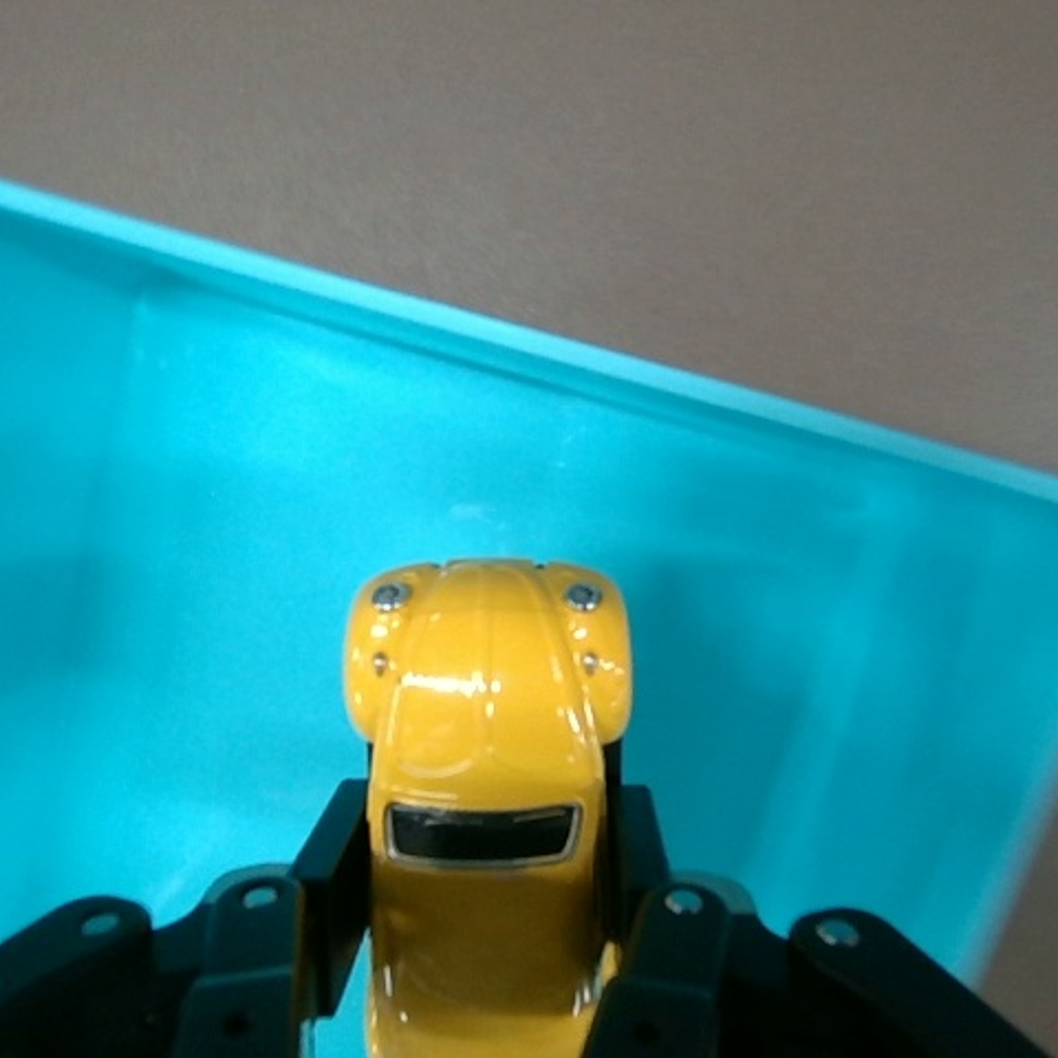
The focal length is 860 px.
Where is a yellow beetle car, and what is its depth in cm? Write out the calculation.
Pixel: (488, 684)
Opposite edges: (369, 808), (605, 808)
Size in the image = 605 − 369 = 236 px
Real size ≈ 3.8 cm
Distance from the camera = focal length × real size ÷ size in the image = 860 × 3.8 ÷ 236 = 13.8 cm
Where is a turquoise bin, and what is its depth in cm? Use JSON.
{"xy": [135, 450], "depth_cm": 24.7}
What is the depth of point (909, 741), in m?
0.251
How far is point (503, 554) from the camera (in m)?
0.252
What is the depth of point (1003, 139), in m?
0.223
